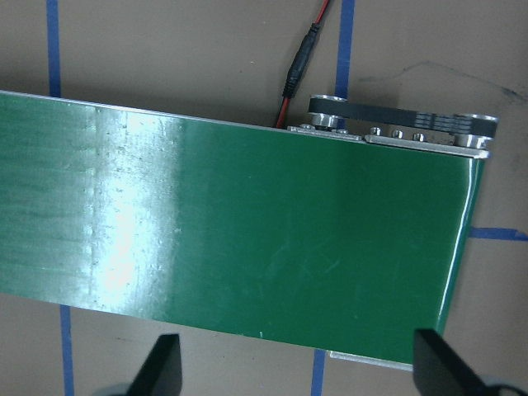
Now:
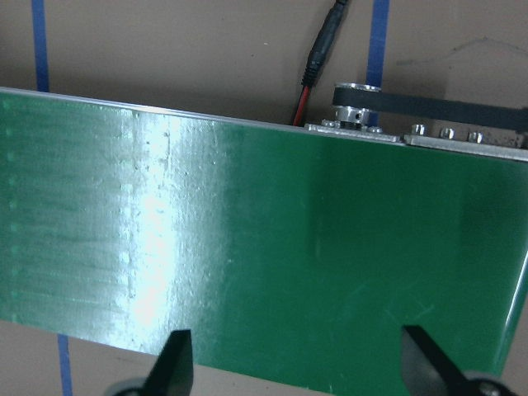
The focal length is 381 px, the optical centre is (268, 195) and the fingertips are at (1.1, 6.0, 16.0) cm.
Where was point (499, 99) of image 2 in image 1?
[438, 108]
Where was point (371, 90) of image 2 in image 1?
[339, 100]
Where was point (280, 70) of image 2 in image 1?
[264, 84]
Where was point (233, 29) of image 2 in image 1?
[224, 49]
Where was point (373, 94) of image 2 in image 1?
[340, 104]
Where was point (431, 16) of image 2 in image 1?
[385, 43]
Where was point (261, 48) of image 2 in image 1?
[248, 65]
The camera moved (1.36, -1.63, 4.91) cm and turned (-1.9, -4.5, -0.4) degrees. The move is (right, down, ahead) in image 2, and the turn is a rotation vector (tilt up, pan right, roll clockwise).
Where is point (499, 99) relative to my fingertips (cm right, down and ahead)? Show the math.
Same point in image 1: (438, 108)
Lens distortion: small
Without the rotation = (438, 108) rotated by (1.9, 4.5, 0.4) degrees = (478, 92)
Shift in x = 478 - 499 = -21 px
Pixels from centre = 478 - 268 = 210 px
Depth = (focal length * move right - pixels from centre * move ahead) / shift = (381 * 1.36 - 210 * 4.91) / (-21) = (518.16 - 1031.1) / (-21) = -512.94 / (-21) = 24.4 cm
Right of the camera = (x - centre x) * depth / focal length = (499 - 268) * 24.4 / 381 = 14.8 cm
Down from the camera = (y - centre y) * depth / focal length = (99 - 195) * 24.4 / 381 = -6.1 cm
From the fingertips = (right, down, depth) - fingertips = (14.8, -6.1, 24.4) - (1.1, 6.0, 16.0) = (13.7, -12.1, 8.4) cm
Is that point where the fingertips would close? no
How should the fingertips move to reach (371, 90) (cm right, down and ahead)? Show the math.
Same point in image 1: (339, 100)
Lens distortion: small
Without the rotation = (339, 100) rotated by (1.9, 4.5, 0.4) degrees = (372, 85)
Shift in y = 85 - 90 = -5 px, too small to triangulate
Estimated depth ~ 21.2 cm
Right of the camera = (x - centre x) * depth / focal length = (371 - 268) * 21.2 / 381 = 5.7 cm
Down from the camera = (y - centre y) * depth / focal length = (90 - 195) * 21.2 / 381 = -5.8 cm
From the fingertips = (right, down, depth) - fingertips = (5.7, -5.8, 21.2) - (1.1, 6.0, 16.0) = (4.6, -11.8, 5.2) cm
Is that point where the fingertips would close? no
